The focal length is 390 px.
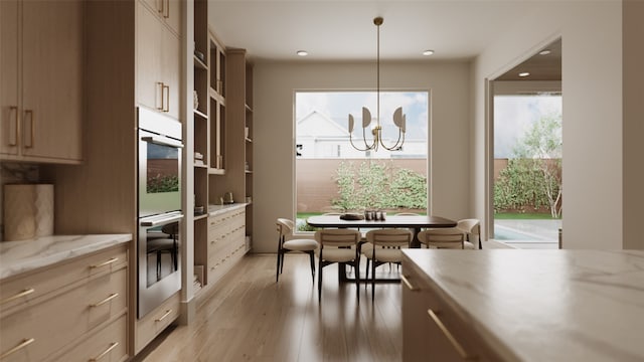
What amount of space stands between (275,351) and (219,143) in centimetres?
348

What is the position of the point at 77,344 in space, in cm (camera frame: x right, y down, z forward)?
(-119, 80, 191)

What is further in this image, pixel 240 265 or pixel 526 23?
pixel 240 265

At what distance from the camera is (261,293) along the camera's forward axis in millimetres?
4211

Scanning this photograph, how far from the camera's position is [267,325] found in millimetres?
3242

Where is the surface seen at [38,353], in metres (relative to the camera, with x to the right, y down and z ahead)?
(-1.19, 0.73, 1.64)

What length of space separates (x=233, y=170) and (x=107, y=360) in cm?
382

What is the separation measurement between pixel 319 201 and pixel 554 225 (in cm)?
357

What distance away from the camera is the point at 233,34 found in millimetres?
5254

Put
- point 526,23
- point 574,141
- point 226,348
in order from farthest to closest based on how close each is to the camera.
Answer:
point 526,23 → point 574,141 → point 226,348

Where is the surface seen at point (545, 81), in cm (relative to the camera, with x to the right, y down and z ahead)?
(333, -148, 581)

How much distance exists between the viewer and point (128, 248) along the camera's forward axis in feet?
7.89

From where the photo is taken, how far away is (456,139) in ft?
21.3

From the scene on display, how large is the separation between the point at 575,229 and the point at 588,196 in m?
0.39

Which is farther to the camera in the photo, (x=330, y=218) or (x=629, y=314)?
(x=330, y=218)

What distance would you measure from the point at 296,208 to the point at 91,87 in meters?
4.46

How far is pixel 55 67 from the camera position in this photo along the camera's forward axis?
213 cm

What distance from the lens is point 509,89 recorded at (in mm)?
5820

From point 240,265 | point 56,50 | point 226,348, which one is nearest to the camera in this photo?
point 56,50

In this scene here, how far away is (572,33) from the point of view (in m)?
3.78

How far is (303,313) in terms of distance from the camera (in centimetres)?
354

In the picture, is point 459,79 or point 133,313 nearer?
point 133,313

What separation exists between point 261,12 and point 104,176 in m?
2.99
